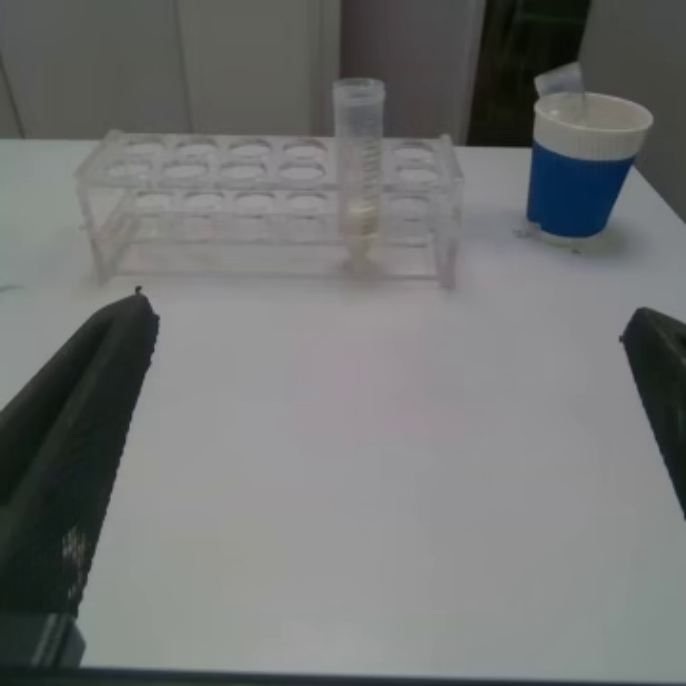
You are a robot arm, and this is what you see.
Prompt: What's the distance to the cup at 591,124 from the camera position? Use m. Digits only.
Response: 0.435

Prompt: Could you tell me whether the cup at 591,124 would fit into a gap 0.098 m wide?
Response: yes

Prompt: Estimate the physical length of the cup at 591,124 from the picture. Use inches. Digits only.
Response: 4.1

